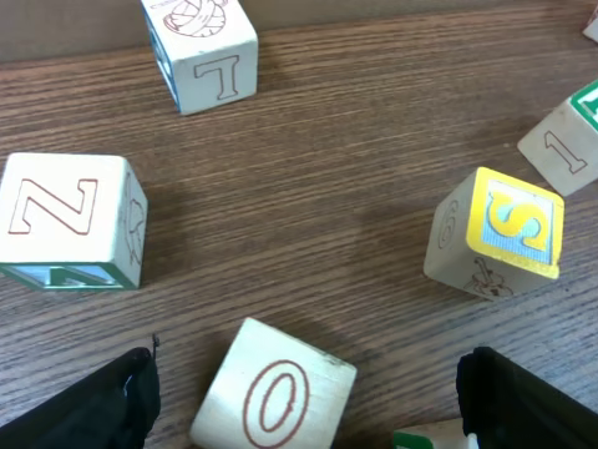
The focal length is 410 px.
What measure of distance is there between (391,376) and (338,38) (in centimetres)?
14.5

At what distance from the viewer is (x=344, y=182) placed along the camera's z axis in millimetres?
155

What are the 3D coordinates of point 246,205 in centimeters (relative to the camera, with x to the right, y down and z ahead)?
(-1.9, -0.7, 14.6)

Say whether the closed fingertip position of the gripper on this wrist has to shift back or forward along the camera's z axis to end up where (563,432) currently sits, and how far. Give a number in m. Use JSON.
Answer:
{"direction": "back", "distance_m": 0.036}

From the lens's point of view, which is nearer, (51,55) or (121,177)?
(121,177)

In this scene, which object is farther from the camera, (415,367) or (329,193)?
(329,193)

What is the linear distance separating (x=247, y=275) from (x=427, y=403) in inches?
2.82

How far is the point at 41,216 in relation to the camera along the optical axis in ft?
0.342

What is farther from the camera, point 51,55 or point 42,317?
point 51,55

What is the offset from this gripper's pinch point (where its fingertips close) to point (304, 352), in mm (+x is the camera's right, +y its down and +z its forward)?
(-1, -2, 5)

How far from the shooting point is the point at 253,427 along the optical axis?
0.305ft

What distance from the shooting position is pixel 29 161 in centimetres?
10.9

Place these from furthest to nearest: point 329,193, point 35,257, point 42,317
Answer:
1. point 329,193
2. point 42,317
3. point 35,257

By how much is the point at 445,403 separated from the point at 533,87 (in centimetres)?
15.0

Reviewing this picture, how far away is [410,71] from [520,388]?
0.488ft

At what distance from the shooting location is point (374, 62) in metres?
0.181

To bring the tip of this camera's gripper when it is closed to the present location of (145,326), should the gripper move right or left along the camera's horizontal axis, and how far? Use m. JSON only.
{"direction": "left", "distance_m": 0.050}

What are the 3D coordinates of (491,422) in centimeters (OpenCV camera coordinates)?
(4.0, 4.1, 8.2)

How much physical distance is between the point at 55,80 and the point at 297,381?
143 mm

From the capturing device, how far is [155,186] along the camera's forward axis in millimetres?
145

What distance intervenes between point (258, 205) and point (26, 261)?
0.072 meters

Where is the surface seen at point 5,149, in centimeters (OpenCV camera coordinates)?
(-10.2, -2.6, 14.3)

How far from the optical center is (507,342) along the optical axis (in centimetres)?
13.8

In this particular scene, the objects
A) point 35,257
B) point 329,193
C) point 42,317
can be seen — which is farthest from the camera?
point 329,193

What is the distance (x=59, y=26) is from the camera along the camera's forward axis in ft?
0.504

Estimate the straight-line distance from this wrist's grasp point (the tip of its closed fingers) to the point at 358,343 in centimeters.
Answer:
4.1

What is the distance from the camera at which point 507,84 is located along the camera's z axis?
0.608ft
